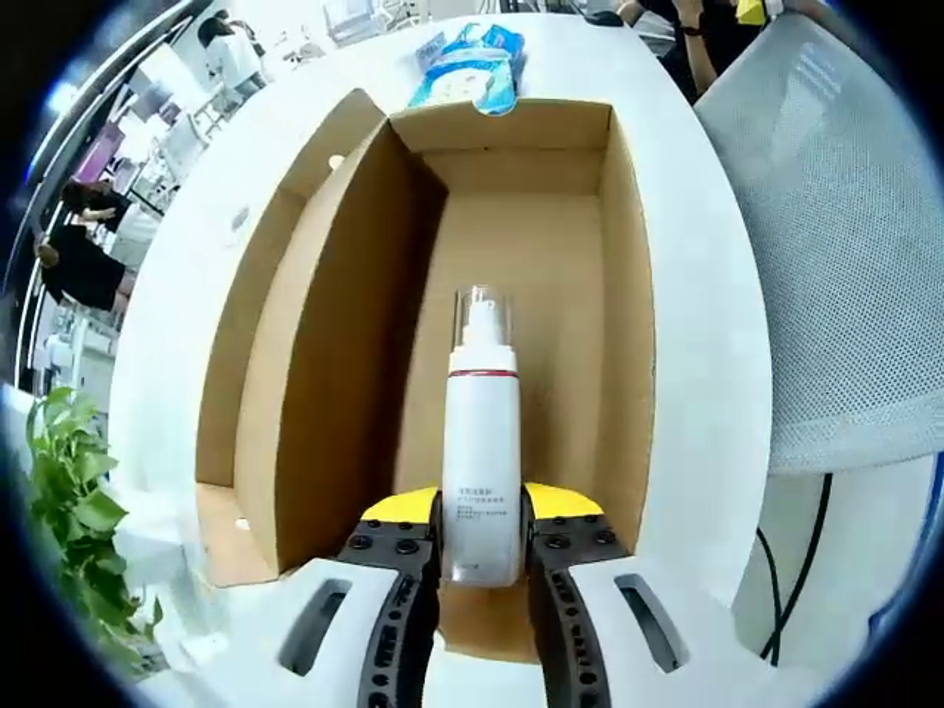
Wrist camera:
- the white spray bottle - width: 3 cm.
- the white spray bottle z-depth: 10 cm.
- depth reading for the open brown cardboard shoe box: 21 cm.
